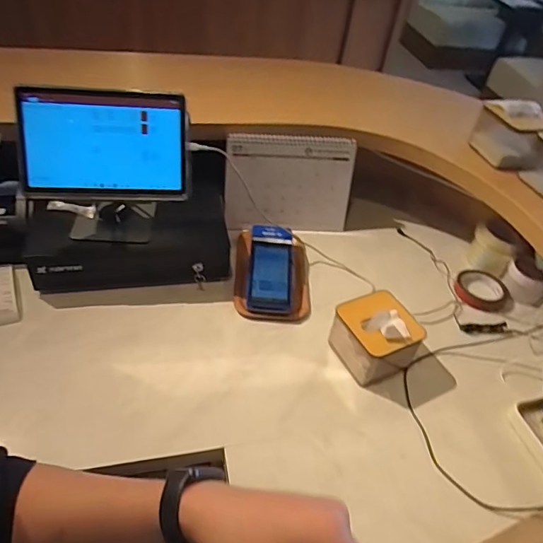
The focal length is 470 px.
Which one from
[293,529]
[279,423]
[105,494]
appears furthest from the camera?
[279,423]

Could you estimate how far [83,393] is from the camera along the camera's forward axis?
68.5cm

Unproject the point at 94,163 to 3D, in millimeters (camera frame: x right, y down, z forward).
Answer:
(-274, -167, 721)

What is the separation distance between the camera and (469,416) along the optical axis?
72.3 cm

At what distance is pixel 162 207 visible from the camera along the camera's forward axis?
0.84 meters

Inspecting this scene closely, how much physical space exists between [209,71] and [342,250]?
0.52m

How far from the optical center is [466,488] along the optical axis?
2.105 feet

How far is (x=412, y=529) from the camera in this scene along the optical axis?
59.8 centimetres

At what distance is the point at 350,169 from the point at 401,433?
20.90 inches

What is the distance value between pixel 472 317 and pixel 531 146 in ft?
1.09

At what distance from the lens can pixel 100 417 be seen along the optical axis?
2.197ft

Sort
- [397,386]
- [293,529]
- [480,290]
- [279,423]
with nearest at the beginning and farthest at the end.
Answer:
[293,529]
[279,423]
[397,386]
[480,290]

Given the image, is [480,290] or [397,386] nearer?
[397,386]

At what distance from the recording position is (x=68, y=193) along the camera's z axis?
27.93 inches

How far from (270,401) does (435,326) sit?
34.7cm

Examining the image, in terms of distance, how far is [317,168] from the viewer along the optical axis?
37.78 inches

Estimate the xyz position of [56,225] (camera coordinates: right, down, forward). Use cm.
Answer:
(-37.9, -8.0, 82.1)

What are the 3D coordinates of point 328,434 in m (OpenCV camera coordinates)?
(0.083, 0.238, 0.682)

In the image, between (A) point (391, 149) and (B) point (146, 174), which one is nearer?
(B) point (146, 174)

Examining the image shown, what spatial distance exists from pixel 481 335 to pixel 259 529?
687 mm

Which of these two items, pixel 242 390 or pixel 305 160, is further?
pixel 305 160

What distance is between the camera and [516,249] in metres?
0.91

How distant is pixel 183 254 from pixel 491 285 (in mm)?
618
